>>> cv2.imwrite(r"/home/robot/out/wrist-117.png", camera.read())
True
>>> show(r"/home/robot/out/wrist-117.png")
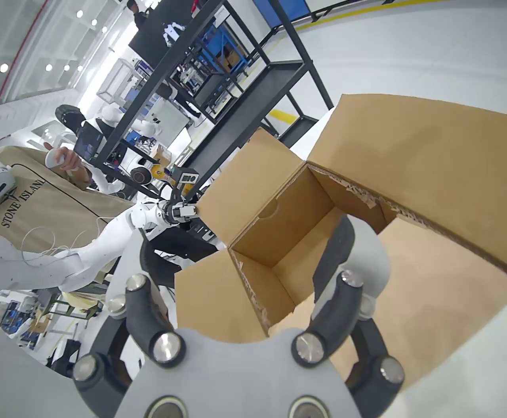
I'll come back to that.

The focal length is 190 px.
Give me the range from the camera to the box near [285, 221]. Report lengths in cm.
41.3 cm.
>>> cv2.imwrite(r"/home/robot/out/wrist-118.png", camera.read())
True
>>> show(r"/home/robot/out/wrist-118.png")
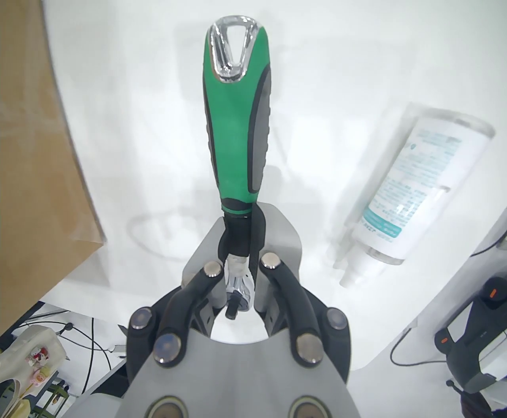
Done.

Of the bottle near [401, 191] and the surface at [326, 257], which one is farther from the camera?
The surface at [326, 257].
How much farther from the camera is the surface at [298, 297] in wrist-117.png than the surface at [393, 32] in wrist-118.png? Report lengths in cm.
30.2 cm.
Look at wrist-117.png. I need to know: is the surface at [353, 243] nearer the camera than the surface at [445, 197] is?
Yes.
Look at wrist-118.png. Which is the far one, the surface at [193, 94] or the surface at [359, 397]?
The surface at [359, 397].
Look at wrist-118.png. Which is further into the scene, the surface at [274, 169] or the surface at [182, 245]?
The surface at [182, 245].
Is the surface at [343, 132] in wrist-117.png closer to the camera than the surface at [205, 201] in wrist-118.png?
No.
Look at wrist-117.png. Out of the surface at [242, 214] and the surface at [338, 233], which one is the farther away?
The surface at [242, 214].
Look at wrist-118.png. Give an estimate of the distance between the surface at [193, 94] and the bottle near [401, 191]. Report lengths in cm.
14.7 cm.
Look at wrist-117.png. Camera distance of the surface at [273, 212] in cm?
39.1 cm.
